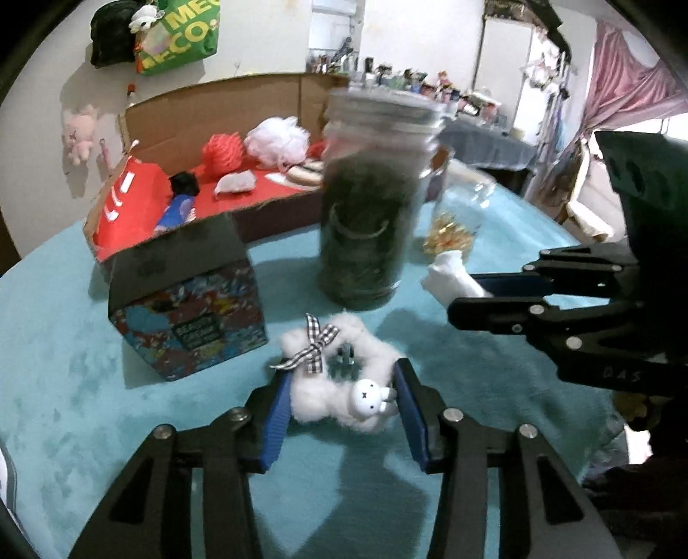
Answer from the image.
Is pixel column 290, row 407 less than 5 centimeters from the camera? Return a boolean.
False
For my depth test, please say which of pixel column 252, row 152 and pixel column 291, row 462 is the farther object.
Pixel column 252, row 152
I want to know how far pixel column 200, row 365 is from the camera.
13 centimeters
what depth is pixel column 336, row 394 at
11 centimeters
